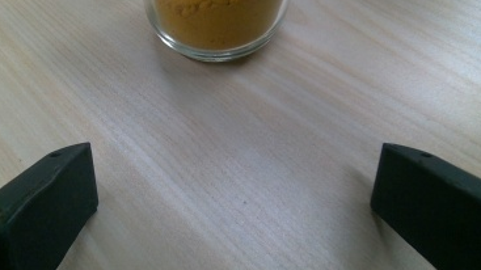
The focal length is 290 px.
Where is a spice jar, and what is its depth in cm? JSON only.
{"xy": [215, 15], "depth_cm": 7.4}
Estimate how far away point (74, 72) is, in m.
0.10
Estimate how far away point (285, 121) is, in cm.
8.9
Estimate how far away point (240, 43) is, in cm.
8.4
